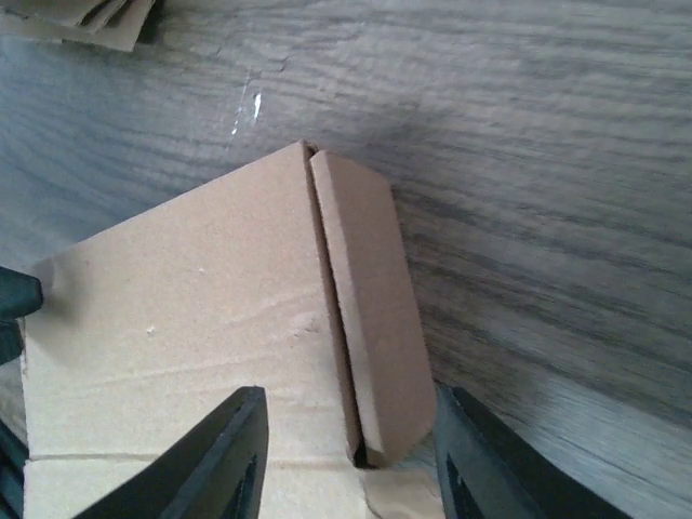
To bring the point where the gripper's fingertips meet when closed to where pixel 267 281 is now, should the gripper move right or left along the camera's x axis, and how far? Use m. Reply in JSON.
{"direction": "left", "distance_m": 0.025}

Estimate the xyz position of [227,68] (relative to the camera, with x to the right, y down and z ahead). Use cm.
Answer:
(-5.9, -9.6, 21.1)

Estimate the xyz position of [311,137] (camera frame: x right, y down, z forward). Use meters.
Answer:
(-0.014, -0.053, 0.185)

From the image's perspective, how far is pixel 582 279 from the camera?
134mm

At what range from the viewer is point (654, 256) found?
0.409 feet

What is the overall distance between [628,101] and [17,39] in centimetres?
40.0

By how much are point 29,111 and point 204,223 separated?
0.263m

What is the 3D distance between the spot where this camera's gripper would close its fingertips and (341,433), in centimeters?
2.2

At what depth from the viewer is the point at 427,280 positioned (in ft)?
0.520

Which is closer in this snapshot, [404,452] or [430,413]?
[404,452]

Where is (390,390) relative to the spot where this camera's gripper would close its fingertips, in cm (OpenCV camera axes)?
(1.2, 0.3, 2.6)

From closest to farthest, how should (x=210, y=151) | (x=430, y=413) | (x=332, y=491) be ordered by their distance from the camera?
(x=332, y=491) < (x=430, y=413) < (x=210, y=151)

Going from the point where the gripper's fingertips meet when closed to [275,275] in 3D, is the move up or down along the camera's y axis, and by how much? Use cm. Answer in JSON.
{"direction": "up", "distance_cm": 3.0}

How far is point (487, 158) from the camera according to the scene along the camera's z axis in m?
0.149

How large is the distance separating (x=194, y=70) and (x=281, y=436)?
19.2cm

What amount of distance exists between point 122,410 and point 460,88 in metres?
0.175

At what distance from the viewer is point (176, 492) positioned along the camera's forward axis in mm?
53

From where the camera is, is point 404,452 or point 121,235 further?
point 121,235

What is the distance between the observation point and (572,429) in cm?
13.4

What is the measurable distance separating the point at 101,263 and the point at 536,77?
7.04 inches

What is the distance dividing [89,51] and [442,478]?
0.318 meters

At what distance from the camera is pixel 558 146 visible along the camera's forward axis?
13.8cm

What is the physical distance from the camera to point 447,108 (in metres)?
0.156

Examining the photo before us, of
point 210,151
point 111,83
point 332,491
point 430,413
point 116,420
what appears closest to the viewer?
point 332,491

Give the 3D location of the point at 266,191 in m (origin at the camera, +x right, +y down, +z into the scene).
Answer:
(-0.024, -0.021, 0.132)

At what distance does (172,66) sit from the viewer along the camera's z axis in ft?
0.758
